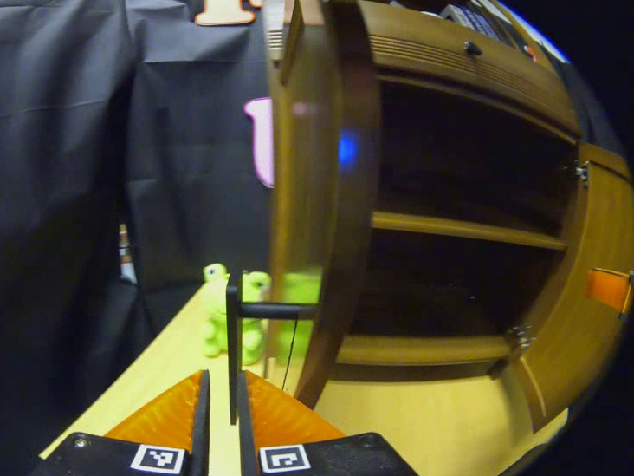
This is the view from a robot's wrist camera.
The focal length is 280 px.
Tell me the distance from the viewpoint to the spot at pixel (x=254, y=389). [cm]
10.1
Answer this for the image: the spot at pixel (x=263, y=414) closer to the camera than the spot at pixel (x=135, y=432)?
No
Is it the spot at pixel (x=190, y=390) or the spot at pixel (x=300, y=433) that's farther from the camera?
spot at pixel (x=190, y=390)
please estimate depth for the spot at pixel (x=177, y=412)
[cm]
7.5
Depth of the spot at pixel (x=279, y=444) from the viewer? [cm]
6.4
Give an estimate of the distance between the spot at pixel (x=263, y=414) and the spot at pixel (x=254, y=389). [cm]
2.2
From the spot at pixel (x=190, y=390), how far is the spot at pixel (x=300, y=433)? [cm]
5.5
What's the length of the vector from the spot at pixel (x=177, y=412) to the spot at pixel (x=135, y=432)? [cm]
2.0
